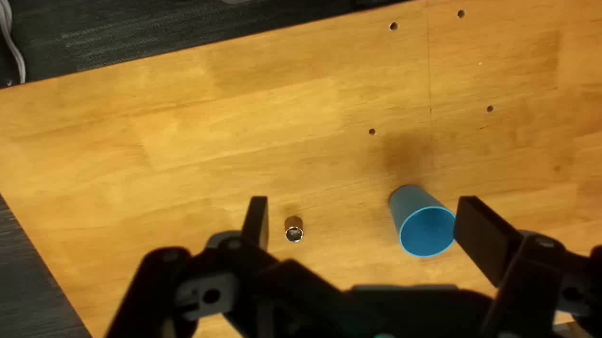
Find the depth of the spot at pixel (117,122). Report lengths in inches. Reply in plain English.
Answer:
It's 18 inches away.
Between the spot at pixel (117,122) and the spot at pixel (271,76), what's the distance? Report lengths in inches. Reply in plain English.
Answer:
roughly 8 inches
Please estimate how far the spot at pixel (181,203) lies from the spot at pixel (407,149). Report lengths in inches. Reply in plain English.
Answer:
~13 inches
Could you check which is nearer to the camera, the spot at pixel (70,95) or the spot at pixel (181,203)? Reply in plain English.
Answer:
The spot at pixel (70,95), I think.
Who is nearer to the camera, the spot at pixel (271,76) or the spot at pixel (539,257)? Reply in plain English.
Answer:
The spot at pixel (539,257) is closer.
